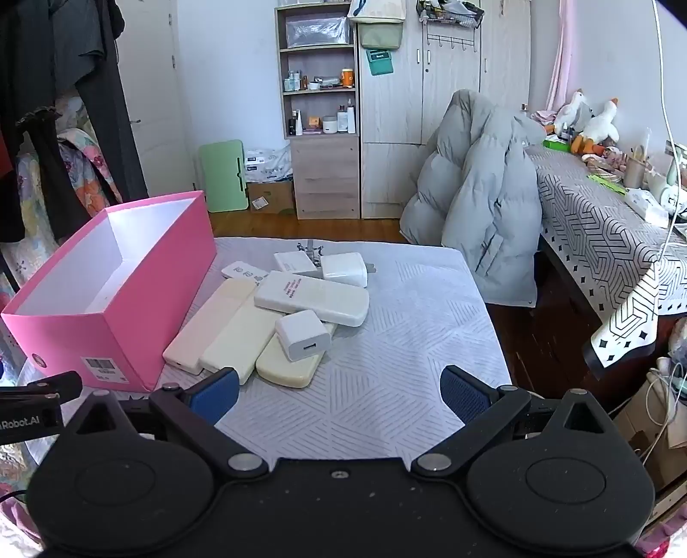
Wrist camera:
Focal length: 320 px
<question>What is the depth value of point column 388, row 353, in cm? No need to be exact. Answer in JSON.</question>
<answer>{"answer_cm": 32}</answer>
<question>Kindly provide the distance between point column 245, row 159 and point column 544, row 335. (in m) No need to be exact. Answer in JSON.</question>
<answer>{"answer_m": 2.07}</answer>
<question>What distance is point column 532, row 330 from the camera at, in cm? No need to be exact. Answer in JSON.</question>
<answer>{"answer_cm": 98}</answer>
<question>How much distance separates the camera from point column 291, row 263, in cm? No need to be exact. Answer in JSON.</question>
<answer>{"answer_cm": 40}</answer>
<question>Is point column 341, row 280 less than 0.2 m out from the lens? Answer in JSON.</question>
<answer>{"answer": false}</answer>
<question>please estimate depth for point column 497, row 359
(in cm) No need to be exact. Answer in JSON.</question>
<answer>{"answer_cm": 31}</answer>
